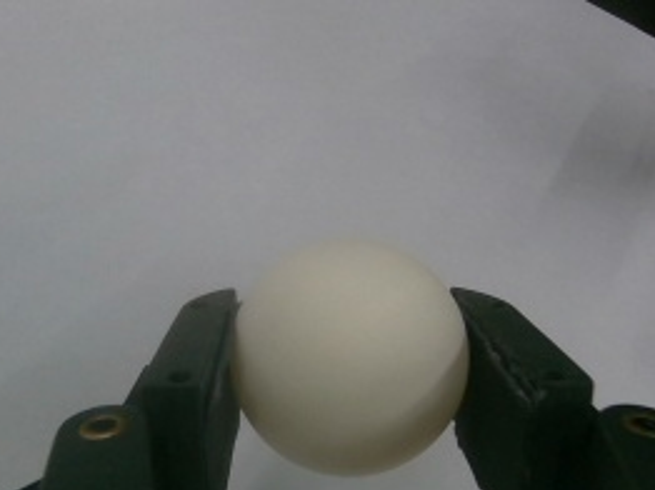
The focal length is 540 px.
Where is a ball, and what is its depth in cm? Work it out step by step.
Position in the image: (351, 356)
Edges: (233, 357), (466, 357)
Size in pixels = 466 - 233 = 233 px
Physical size: about 3.3 cm
Distance = focal length * physical size / size in pixels = 540 * 3.3 / 233 = 7.6 cm
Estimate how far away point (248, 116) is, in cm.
23.9
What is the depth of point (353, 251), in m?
0.08
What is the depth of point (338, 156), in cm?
23.8
